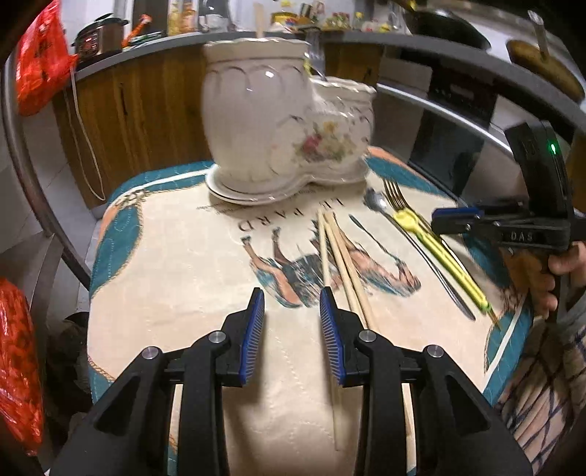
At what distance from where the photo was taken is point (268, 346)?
12.4 cm

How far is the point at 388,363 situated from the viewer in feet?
0.206

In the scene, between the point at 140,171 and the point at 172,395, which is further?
the point at 140,171

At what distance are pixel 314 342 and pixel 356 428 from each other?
0.061 m

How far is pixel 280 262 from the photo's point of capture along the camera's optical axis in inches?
6.76

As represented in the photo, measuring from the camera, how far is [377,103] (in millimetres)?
592

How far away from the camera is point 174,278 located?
0.495ft

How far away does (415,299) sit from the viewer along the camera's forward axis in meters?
0.151

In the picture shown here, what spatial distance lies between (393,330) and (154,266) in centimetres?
18.4

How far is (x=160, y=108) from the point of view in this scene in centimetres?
73.5

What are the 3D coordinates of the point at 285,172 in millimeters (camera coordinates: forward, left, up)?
(195, 4, 61)

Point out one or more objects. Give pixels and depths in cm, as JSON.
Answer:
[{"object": "cloth", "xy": [205, 293], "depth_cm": 14.6}]

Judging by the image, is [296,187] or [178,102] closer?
[296,187]

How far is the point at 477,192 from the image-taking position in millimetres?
392

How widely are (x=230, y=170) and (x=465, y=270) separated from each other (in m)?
0.243

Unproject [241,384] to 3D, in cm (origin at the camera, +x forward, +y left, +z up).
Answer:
(6.3, 1.6, -4.8)

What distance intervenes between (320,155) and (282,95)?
8.1cm

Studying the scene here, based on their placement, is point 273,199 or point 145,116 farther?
point 145,116
